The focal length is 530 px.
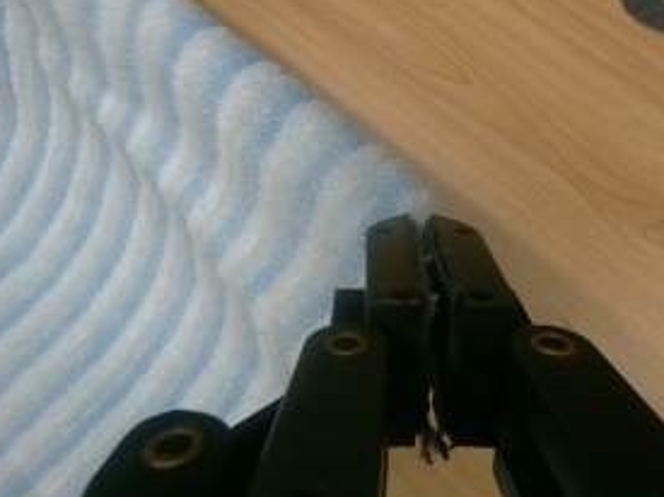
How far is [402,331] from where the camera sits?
7.9cm

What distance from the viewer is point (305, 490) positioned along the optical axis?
5.1 centimetres

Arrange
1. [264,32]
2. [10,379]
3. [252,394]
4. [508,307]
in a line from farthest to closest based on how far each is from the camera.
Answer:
[264,32], [10,379], [252,394], [508,307]

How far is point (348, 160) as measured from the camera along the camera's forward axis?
15.6cm

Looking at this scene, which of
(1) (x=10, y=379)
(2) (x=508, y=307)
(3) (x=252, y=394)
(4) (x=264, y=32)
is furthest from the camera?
(4) (x=264, y=32)

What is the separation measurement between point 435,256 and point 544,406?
0.135 feet

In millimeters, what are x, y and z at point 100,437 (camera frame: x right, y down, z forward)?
(-87, 72, 205)

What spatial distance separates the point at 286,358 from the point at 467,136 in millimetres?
123

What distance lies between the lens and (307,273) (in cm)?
17.7

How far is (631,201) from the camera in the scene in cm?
21.0

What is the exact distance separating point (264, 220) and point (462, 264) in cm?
11.2

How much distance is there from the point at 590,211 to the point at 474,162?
0.171 ft

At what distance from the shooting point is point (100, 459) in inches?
8.02

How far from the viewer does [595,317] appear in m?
0.199

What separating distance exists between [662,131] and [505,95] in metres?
0.069

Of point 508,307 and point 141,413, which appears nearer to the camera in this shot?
point 508,307

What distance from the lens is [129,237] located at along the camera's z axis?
22.4 centimetres

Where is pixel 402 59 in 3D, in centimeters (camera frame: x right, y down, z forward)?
(3.3, -8.9, 24.3)

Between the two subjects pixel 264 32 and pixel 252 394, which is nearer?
pixel 252 394

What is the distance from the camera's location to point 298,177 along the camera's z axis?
16.6 cm

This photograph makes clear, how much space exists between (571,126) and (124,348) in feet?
0.686

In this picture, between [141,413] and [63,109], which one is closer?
[141,413]

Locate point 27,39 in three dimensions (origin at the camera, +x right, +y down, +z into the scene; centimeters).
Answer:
(-13.5, -9.3, 24.0)
